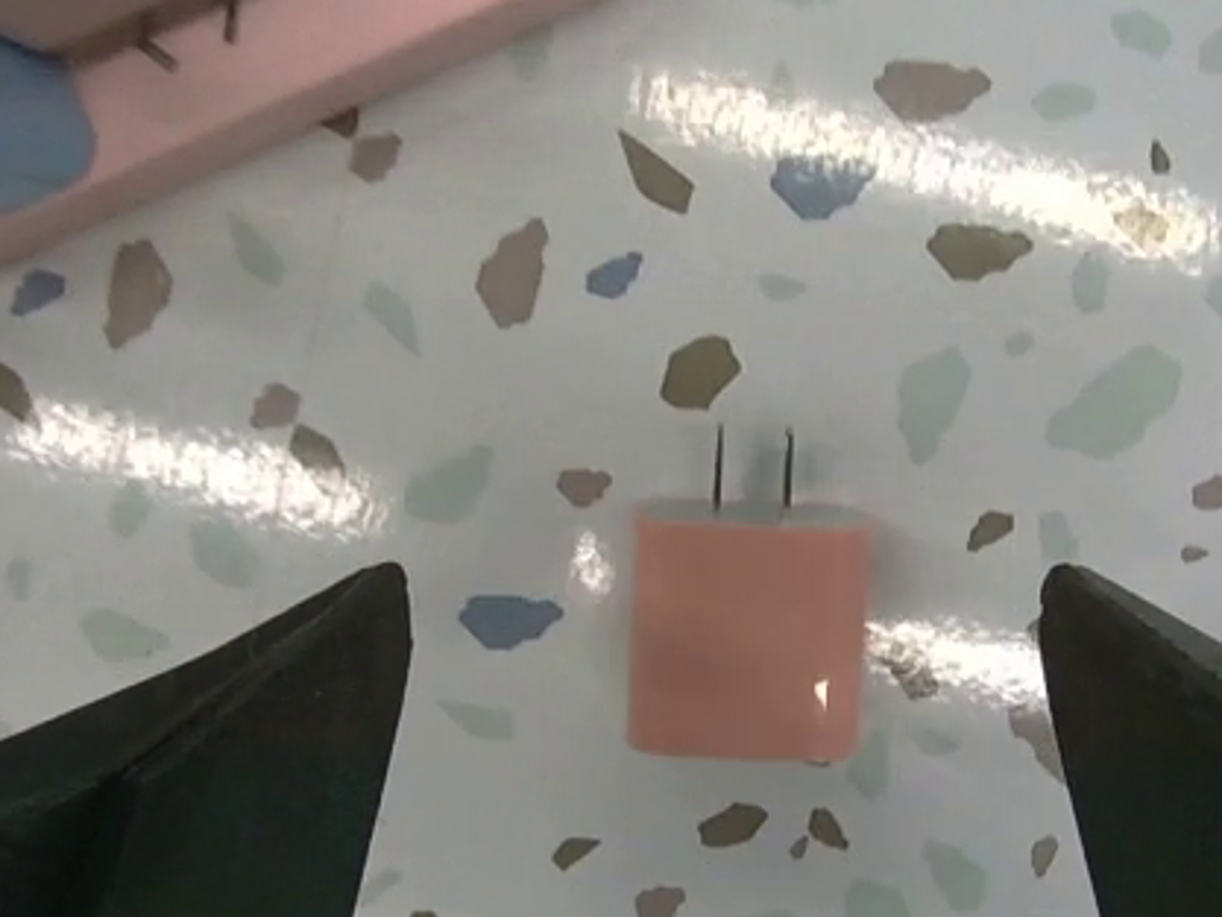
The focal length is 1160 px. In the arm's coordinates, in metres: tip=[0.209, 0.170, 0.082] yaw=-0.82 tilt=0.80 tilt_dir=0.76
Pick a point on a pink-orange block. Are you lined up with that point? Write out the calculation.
Pink-orange block: pixel (745, 625)
Where the gripper would land if lowered vertically: (727, 538)
Error right in the picture ≈ 0.003 m
Error up in the picture ≈ -0.015 m
Picture right, in the arm's axes = (cos(yaw), sin(yaw)) = (cos(-0.82), sin(-0.82)) = (0.682, -0.731)
Picture up, in the arm's axes = (-sin(yaw), cos(yaw)) = (0.731, 0.682)
Move = error right × picture right + error up × picture up = 0.003 × (0.682, -0.731) + (-0.015) × (0.731, 0.682) = (-0.009, -0.012) m
New position = tip + move = (0.209, 0.170) + (-0.009, -0.012) = (0.200, 0.158) m
Length of the move = √((-0.009)² + (-0.012)²) = 0.015 m
Lined up (within 0.02 m)? 0.015 < 0.02, so yes
